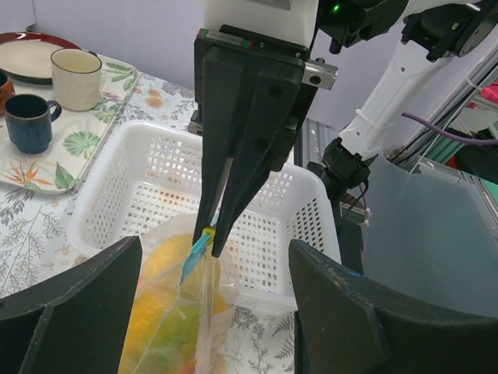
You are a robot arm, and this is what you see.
Prompt: Is the cream mug at pixel (75, 66) too wide to go between the gripper's fingers at their full opening of 20 cm? Return a boolean.
Response: false

Prompt: Must the dark blue mug at pixel (29, 118) go left or right to be in the horizontal centre of the picture?
Response: right

Prompt: If the camera stays put, does the cream mug at pixel (75, 66) need to go right or left to end up horizontally centred?
Response: right

